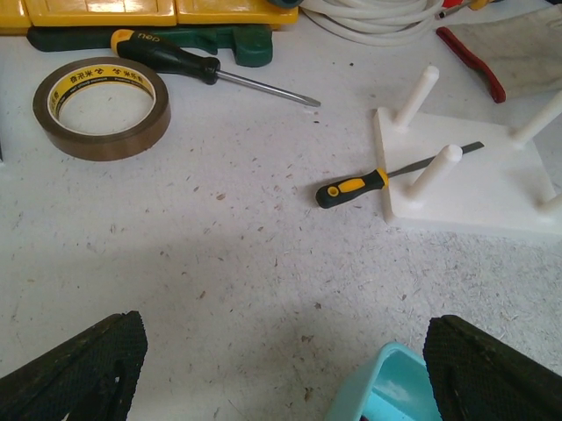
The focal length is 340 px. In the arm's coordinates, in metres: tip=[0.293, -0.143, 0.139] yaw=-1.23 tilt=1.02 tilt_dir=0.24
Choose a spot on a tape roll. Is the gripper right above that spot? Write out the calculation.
Tape roll: at (81, 74)
Where the gripper would land: (256, 384)
Gap right in the picture ≈ -0.160 m
Gap up in the picture ≈ 0.228 m
Picture right, in the arm's axes = (cos(yaw), sin(yaw)) = (cos(-1.23), sin(-1.23)) = (0.334, -0.942)
Picture up, in the arm's axes = (-sin(yaw), cos(yaw)) = (0.942, 0.334)
Move = gap right * picture right + gap up * picture up = -0.160 * (0.334, -0.942) + 0.228 * (0.942, 0.334) = (0.161, 0.227) m
Goal = tip + move = (0.293, -0.143) + (0.161, 0.227) = (0.454, 0.084) m
Length of the move = sqrt(0.161^2 + 0.227^2) = 0.278 m
Lined up (within 0.02 m)? 0.278 >= 0.02, so no
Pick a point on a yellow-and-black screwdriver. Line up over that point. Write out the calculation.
Yellow-and-black screwdriver: at (147, 48)
Where the gripper would land: (256, 384)
Gap right in the picture ≈ -0.112 m
Gap up in the picture ≈ 0.259 m
Picture right, in the arm's axes = (cos(yaw), sin(yaw)) = (cos(-1.23), sin(-1.23)) = (0.334, -0.942)
Picture up, in the arm's axes = (-sin(yaw), cos(yaw)) = (0.942, 0.334)
Move = gap right * picture right + gap up * picture up = -0.112 * (0.334, -0.942) + 0.259 * (0.942, 0.334) = (0.207, 0.192) m
Goal = tip + move = (0.293, -0.143) + (0.207, 0.192) = (0.500, 0.049) m
Length of the move = sqrt(0.207^2 + 0.192^2) = 0.282 m
Already lined up (within 0.02 m)? 0.282 >= 0.02, so no
